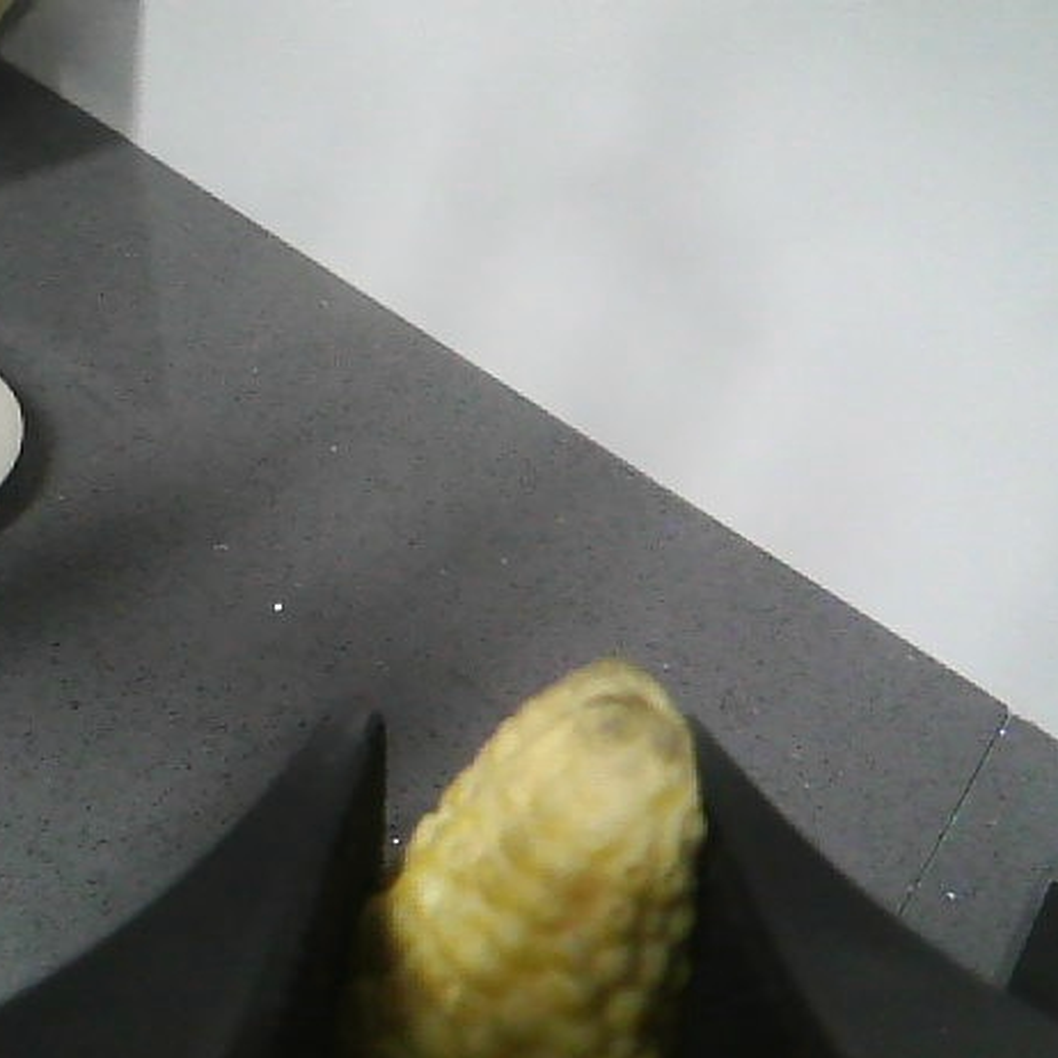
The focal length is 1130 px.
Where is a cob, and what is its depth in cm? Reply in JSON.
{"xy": [520, 960], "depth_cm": 8.8}
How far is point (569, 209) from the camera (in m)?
0.759
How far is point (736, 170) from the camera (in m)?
0.673
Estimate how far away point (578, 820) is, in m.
0.093
